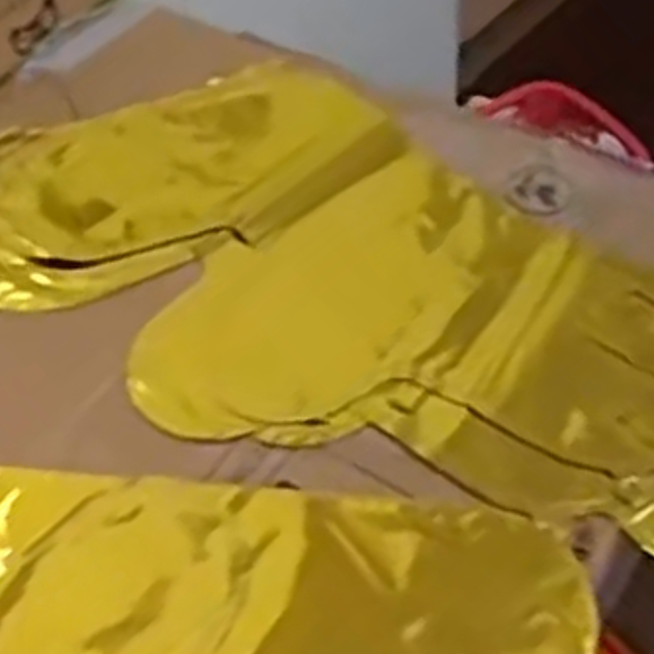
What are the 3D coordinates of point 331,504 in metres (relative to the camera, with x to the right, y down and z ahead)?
(0.002, 0.080, 0.553)

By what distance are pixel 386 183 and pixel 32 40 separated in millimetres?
268

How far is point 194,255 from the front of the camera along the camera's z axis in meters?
0.654

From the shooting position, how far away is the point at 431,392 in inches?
23.30

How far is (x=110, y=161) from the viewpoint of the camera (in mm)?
711

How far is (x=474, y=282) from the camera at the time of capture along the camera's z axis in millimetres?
631

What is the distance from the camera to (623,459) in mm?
564

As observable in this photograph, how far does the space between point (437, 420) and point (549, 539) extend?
0.079m

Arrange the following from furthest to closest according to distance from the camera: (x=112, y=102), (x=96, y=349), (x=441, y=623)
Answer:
1. (x=112, y=102)
2. (x=96, y=349)
3. (x=441, y=623)

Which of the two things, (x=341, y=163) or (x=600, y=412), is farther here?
(x=341, y=163)

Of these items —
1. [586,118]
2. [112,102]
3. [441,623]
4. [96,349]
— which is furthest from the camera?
[586,118]

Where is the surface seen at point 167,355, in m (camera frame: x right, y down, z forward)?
(-0.078, 0.014, 0.599)

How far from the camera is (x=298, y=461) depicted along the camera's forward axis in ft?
1.874

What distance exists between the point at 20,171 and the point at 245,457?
0.821 ft

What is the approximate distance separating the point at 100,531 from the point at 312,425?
11.0 cm

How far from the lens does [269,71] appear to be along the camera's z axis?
29.71 inches

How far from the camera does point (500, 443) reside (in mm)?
573

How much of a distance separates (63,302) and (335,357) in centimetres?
15.4

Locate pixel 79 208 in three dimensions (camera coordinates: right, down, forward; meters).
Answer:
(-0.140, -0.067, 0.688)

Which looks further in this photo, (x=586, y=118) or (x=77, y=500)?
(x=586, y=118)

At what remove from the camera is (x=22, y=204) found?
69.6cm

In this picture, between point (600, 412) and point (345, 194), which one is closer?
point (600, 412)

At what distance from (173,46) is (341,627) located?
0.413m
